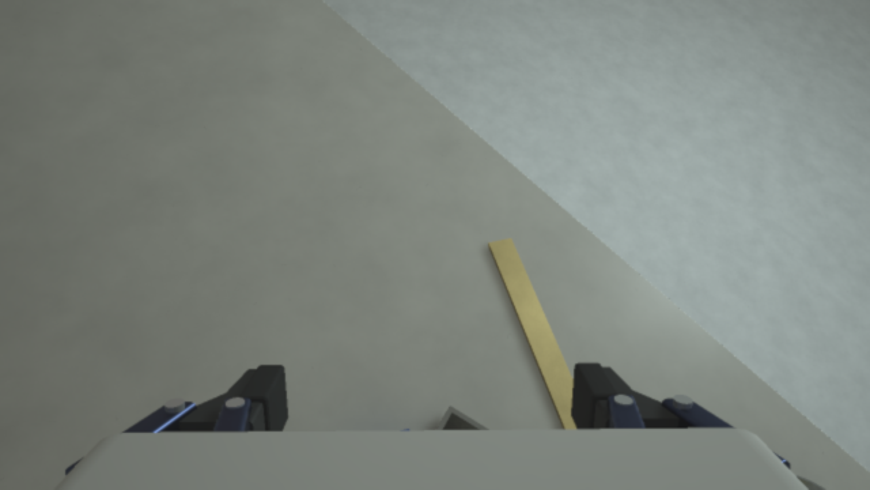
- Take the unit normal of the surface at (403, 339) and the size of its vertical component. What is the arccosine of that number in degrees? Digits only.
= 0
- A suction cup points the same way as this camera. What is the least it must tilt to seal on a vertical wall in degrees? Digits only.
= 58
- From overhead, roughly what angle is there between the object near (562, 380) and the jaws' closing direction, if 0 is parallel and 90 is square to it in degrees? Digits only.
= 73
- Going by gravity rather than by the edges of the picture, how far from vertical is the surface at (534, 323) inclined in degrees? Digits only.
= 90
